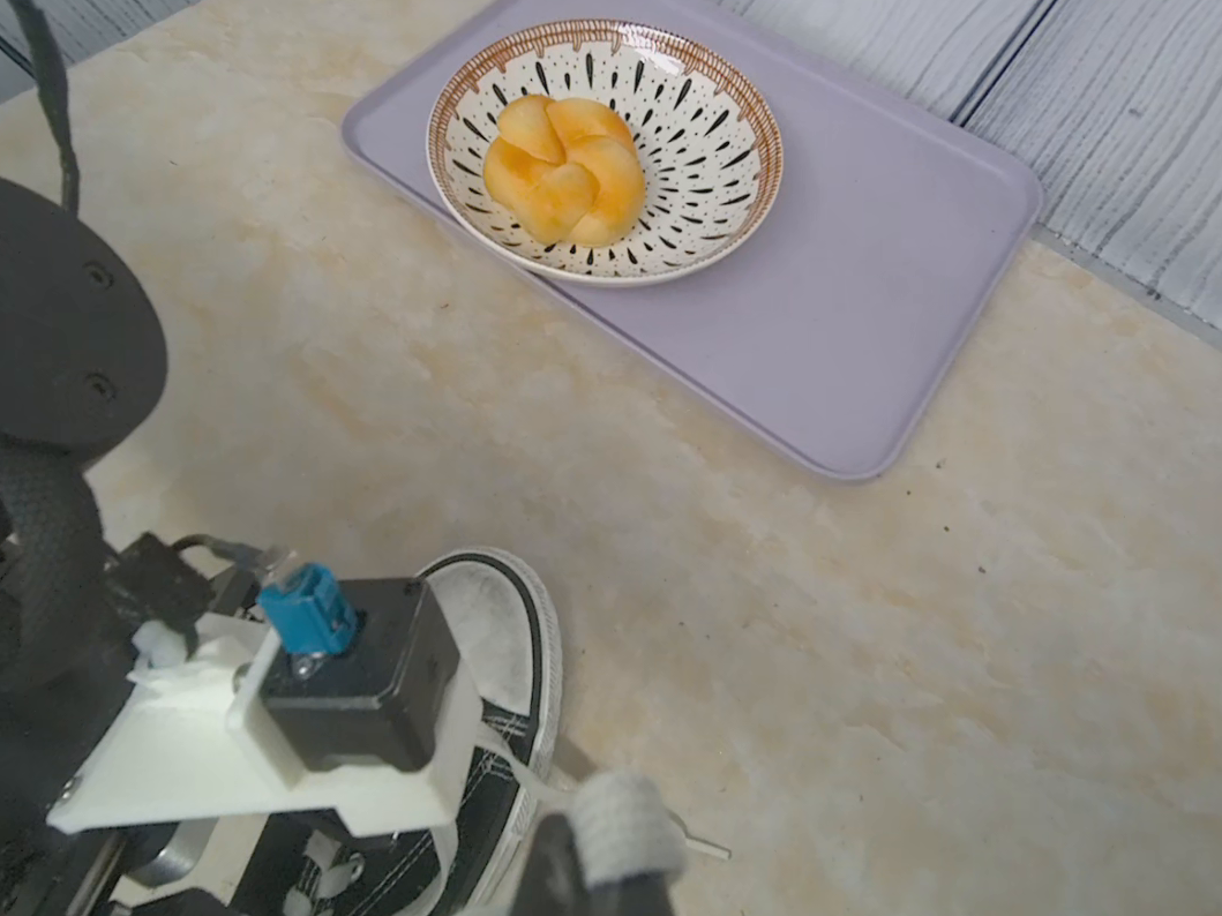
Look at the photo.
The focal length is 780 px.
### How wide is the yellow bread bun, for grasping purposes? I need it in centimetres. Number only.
8.7

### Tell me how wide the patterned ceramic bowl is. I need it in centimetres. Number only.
20.2

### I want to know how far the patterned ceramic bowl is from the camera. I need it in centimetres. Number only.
47.4

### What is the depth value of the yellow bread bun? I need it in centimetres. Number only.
41.7

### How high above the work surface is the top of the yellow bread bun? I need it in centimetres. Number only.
4.7

